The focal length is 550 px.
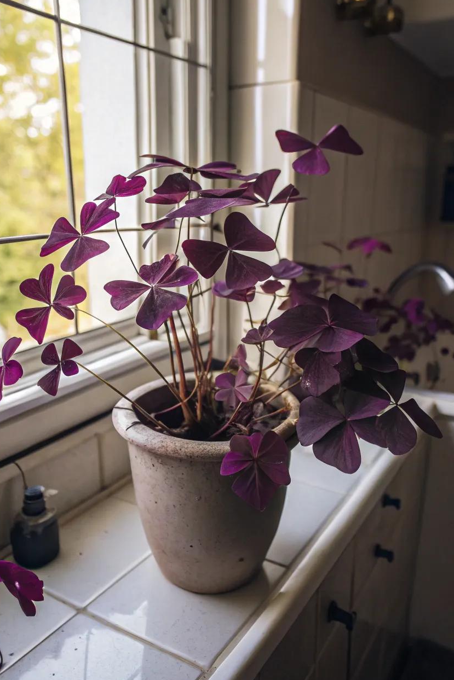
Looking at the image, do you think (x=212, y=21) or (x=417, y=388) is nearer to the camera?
(x=212, y=21)

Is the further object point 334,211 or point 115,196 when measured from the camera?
point 334,211

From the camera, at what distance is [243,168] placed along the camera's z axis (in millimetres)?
1008

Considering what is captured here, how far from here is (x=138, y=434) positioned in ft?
1.90

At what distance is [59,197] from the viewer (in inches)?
65.0

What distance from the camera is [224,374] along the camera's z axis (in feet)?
2.04

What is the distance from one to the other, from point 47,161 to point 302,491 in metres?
1.67

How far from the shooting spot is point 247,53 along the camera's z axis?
96cm

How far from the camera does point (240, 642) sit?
0.53m

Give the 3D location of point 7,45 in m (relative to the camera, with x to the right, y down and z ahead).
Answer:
(-0.74, -0.99, 1.84)

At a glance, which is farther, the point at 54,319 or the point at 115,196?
the point at 54,319

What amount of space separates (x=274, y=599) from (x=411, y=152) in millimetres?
1351

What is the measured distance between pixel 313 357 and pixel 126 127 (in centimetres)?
61

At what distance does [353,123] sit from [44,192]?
127 cm

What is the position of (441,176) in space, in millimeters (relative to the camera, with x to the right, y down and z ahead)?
(715, -544, 1805)

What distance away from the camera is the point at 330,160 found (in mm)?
1069

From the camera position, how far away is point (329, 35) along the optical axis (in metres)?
1.02

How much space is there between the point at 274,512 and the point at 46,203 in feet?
5.53

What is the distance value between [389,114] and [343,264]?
0.49m

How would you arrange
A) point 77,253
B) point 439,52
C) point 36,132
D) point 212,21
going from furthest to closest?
1. point 36,132
2. point 439,52
3. point 212,21
4. point 77,253

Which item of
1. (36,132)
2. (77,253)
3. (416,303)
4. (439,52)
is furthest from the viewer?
(36,132)

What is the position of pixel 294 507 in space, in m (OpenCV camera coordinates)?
(0.10, 0.24, 0.80)

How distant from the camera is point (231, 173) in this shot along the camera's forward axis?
1.87 feet
